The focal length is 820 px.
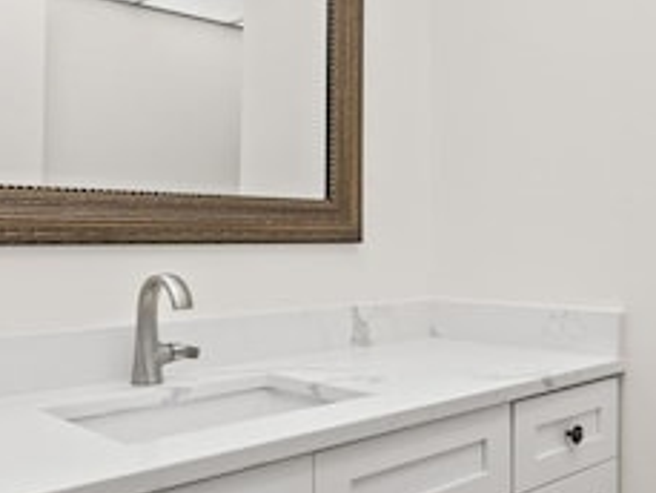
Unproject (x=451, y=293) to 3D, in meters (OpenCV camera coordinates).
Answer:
(0.33, 0.12, 2.11)

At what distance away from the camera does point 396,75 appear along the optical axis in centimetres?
210

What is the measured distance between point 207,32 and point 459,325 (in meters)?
0.92

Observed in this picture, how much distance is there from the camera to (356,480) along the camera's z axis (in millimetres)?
1238

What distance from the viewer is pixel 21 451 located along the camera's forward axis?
3.58 feet

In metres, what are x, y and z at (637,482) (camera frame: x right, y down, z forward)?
(0.66, 0.50, 1.68)

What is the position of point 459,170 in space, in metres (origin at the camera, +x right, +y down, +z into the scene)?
(0.35, -0.20, 2.08)

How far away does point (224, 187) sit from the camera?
1803mm

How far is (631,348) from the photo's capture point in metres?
1.69

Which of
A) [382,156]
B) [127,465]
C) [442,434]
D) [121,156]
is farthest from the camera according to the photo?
[382,156]

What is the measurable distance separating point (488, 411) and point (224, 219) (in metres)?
0.71

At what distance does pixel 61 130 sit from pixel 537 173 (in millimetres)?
1025

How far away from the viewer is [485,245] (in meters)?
2.01

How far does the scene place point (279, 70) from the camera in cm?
189

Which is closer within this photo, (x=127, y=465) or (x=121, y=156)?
(x=127, y=465)

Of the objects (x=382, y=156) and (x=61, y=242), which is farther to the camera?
(x=382, y=156)

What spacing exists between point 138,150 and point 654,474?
1.25 m

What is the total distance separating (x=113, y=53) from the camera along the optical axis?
167 centimetres

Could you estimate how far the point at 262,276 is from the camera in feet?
6.07

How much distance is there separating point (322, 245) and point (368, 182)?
0.70 ft

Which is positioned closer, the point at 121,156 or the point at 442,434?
the point at 442,434

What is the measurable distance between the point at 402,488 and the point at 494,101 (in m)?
1.05

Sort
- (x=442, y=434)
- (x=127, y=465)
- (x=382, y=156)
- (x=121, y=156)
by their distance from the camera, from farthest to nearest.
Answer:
(x=382, y=156) → (x=121, y=156) → (x=442, y=434) → (x=127, y=465)
